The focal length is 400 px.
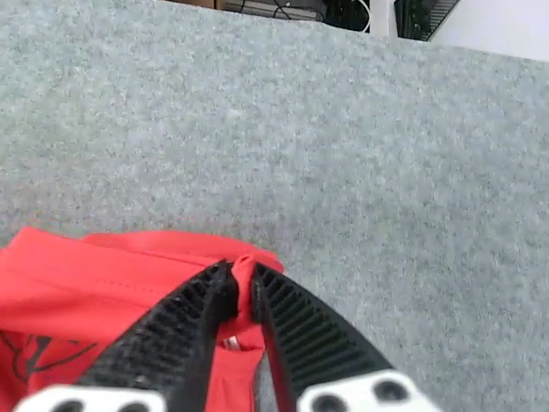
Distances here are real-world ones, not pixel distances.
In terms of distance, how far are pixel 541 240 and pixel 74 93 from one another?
1.282ft

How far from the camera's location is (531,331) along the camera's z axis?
291 mm

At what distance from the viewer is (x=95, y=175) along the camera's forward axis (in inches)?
12.69

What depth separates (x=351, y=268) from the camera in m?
0.303

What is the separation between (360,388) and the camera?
2.98 inches

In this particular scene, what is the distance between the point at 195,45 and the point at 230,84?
0.048 meters

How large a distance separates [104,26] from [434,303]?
1.167 feet

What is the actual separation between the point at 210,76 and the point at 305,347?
11.40 inches

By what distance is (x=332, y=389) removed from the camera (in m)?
0.076

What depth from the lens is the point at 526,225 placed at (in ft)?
1.011

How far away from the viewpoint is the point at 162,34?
34.7 cm

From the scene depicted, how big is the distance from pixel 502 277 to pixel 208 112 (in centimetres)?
26.0

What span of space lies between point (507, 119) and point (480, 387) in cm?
20.6

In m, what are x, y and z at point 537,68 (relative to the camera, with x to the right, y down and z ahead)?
(0.221, -0.115, 0.339)

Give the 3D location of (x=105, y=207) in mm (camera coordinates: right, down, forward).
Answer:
(-133, 1, 316)

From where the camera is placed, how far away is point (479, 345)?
0.290 metres

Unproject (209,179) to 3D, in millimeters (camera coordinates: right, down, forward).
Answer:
(-52, -22, 320)

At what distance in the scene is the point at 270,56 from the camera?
341 mm
